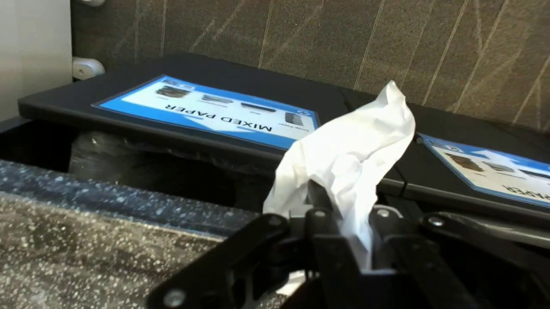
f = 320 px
Estimate the camera's range to the held paper at (361,141).

14.9cm

What's the front-to-back distance from the point at (231,224) to the point at (97,104), relative to the camera?

17.7cm

The point at (242,92) and the point at (295,194): which of them is farther from the lens?

the point at (242,92)

Need depth of the point at (87,192) from the camera.

20.0cm

Say which is more distant from the camera: the point at (327,284) or the point at (463,14).

the point at (463,14)

The point at (242,92) and the held paper at (361,141): distance?

47.7cm

Please estimate how far the point at (97,104) lies from the point at (327,284).

38.8cm

